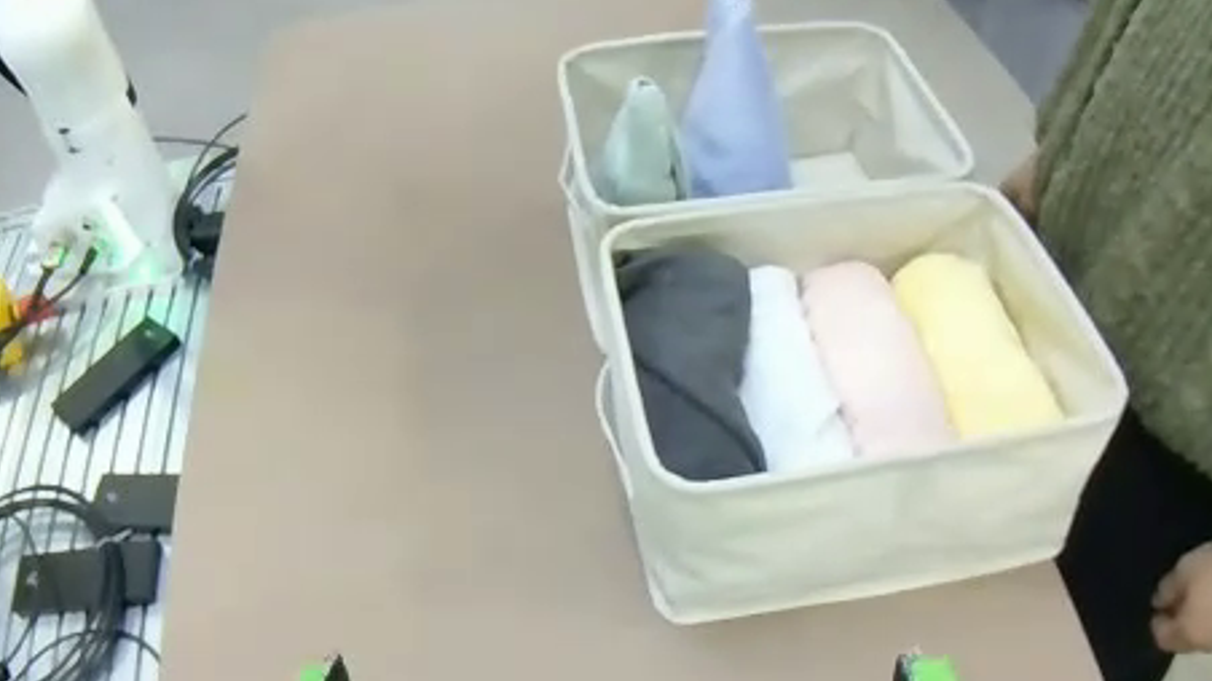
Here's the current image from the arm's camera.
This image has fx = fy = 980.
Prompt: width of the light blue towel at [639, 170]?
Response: Approx. 0.050 m

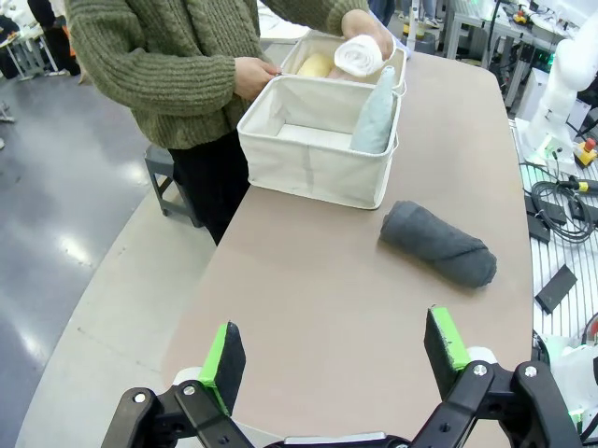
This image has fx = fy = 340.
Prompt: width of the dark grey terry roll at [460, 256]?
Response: Approx. 0.074 m

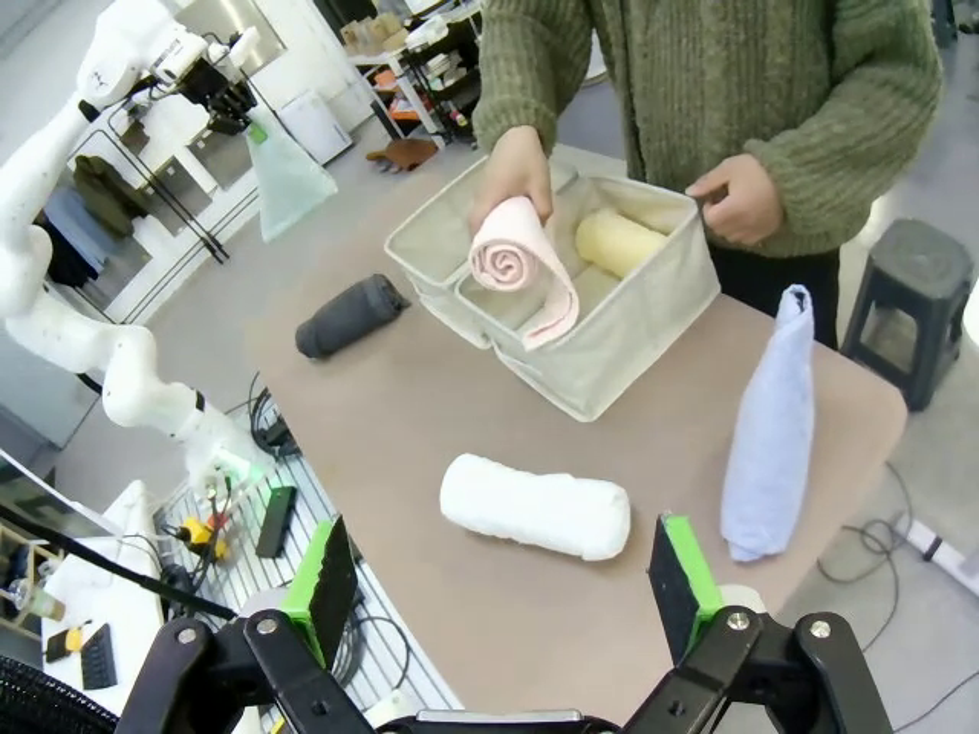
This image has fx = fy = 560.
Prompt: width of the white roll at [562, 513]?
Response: Approx. 0.076 m

